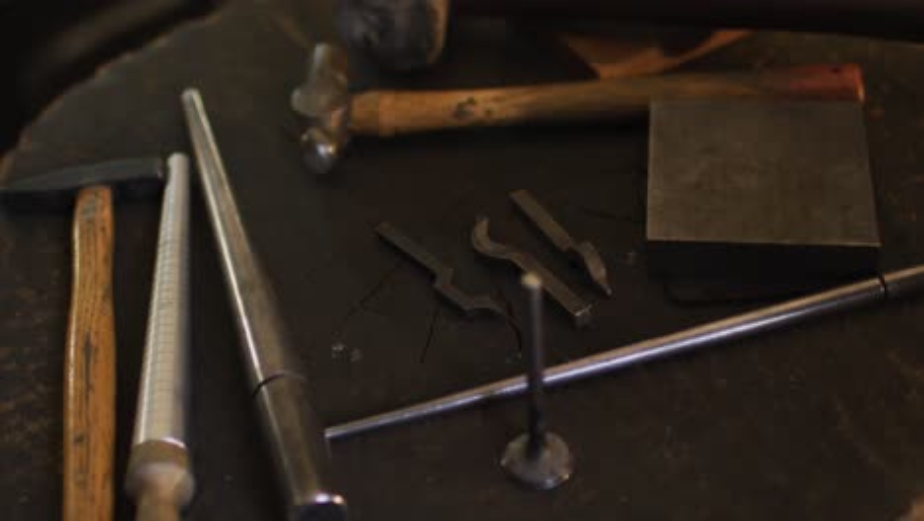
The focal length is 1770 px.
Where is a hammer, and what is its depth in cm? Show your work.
Location: (526, 103)
Endpoints: (297, 111), (861, 79)
Apparent size = sqrt((861 - 297)^2 + (111 - 79)^2) = 565 px
Physical size: about 26.4 cm
Distance from the camera = focal length * physical size / apparent size = 1770 * 26.4 / 565 = 82.7 cm
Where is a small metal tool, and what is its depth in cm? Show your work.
Location: (538, 441)
Endpoints: (532, 273), (539, 488)
Apparent size = sqrt((539 - 532)^2 + (488 - 273)^2) = 215 px
Physical size: about 8.3 cm
Distance from the camera = focal length * physical size / apparent size = 1770 * 8.3 / 215 = 68.3 cm
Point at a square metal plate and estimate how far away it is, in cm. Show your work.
Location: (759, 190)
Endpoints: (648, 182), (873, 196)
Apparent size = sqrt((873 - 648)^2 + (196 - 182)^2) = 225 px
Physical size: about 9.6 cm
Distance from the camera = focal length * physical size / apparent size = 1770 * 9.6 / 225 = 75.5 cm
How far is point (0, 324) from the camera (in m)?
0.763
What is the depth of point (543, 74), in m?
0.875
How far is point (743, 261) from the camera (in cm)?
74.6
